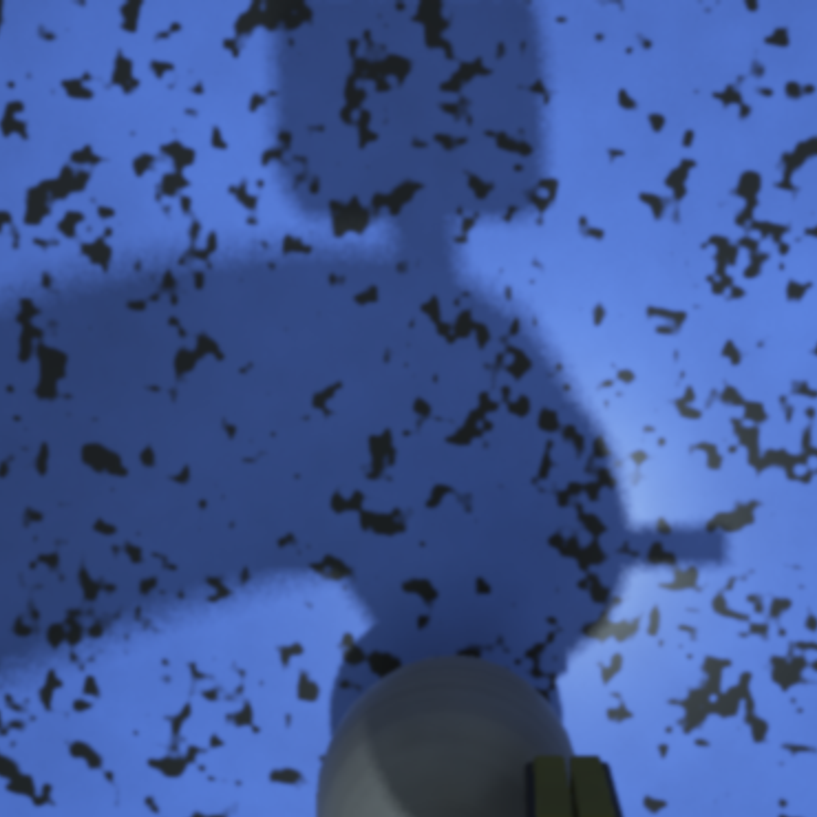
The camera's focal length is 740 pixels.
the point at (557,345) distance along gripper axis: 6 cm
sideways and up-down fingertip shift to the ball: 3 cm to the left / 1 cm up
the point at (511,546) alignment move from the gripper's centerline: 1 cm to the left / 4 cm up
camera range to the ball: 16 cm
